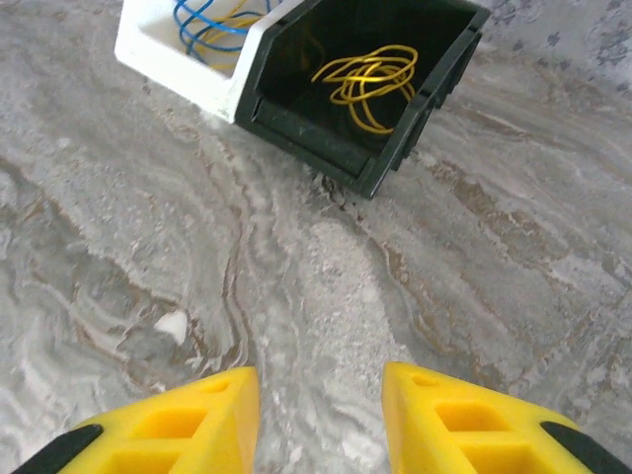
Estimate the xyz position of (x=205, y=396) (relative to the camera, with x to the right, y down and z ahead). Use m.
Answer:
(-0.022, 0.031, 0.074)

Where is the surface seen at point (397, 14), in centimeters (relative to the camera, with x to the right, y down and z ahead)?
(6.9, -19.2, 32.8)

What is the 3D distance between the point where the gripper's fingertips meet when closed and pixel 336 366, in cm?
15.0

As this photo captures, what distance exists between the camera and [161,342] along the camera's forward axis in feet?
0.766

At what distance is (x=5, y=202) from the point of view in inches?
10.62

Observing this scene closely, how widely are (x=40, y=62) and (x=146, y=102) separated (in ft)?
0.354

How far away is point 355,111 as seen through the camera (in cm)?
32.5

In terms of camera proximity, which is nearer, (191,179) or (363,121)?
(191,179)

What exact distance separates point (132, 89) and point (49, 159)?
93 mm

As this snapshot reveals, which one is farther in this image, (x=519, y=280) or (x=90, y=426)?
(x=519, y=280)

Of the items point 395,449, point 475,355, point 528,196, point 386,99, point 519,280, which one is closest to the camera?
point 395,449

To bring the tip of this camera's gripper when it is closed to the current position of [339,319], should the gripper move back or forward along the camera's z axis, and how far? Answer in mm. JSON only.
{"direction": "forward", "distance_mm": 158}

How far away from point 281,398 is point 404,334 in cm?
8.7

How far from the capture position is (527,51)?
42.1 centimetres

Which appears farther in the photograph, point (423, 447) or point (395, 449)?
point (395, 449)

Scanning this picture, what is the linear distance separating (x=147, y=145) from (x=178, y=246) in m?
0.097

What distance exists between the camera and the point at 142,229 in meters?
0.269

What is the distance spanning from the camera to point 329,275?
26.6 centimetres

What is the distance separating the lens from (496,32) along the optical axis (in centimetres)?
42.5

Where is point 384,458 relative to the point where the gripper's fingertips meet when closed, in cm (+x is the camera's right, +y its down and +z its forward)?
(3.7, 8.8, 12.1)

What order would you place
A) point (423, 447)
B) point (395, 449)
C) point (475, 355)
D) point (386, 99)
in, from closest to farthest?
point (423, 447) < point (395, 449) < point (475, 355) < point (386, 99)

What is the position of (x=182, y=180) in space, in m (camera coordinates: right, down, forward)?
(-0.103, -0.044, 0.293)

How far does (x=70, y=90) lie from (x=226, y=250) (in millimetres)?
210

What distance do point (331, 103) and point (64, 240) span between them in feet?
0.762

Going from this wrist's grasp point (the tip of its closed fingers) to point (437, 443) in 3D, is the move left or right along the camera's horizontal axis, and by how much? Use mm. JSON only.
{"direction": "right", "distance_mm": 17}

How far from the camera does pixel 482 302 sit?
26.5 cm

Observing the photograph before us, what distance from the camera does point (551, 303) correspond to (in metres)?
0.270
